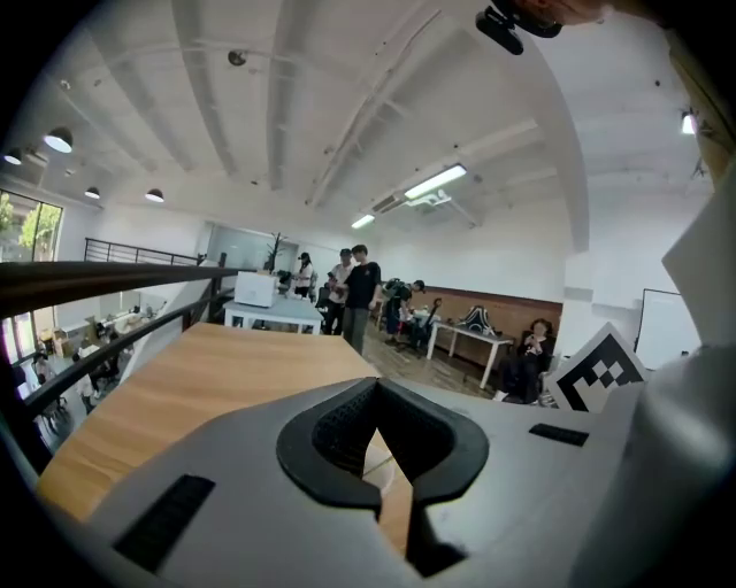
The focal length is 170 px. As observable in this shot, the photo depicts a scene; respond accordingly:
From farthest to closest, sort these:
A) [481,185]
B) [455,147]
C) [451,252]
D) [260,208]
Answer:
[260,208]
[451,252]
[481,185]
[455,147]

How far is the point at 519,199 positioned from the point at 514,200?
87 mm

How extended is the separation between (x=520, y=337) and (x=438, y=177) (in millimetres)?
2725

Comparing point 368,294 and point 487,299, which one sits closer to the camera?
point 368,294

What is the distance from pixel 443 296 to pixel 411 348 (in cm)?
133.3

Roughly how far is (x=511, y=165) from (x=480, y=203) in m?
1.081

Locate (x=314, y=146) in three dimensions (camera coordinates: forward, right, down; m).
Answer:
(2.589, -1.073, -2.770)

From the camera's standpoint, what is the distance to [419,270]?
432.0 centimetres

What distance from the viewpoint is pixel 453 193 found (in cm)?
283.1

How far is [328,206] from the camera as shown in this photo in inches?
193.70

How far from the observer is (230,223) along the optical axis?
409.9 centimetres

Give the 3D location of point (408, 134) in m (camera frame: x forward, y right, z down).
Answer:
(1.994, 0.540, -2.341)

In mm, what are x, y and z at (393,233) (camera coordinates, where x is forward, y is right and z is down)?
(5382, 704, -1940)

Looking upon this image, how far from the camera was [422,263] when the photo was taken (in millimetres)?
4248

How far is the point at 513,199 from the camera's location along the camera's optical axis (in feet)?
7.674

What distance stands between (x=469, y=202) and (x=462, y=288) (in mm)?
1727

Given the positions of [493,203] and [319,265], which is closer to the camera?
[493,203]

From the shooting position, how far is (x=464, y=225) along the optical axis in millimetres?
3327

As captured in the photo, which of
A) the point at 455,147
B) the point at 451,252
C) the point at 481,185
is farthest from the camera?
the point at 451,252

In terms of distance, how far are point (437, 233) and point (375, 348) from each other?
9.883 feet

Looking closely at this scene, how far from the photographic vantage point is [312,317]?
4.595 feet

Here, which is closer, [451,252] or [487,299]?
[487,299]

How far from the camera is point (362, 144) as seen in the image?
236.4cm
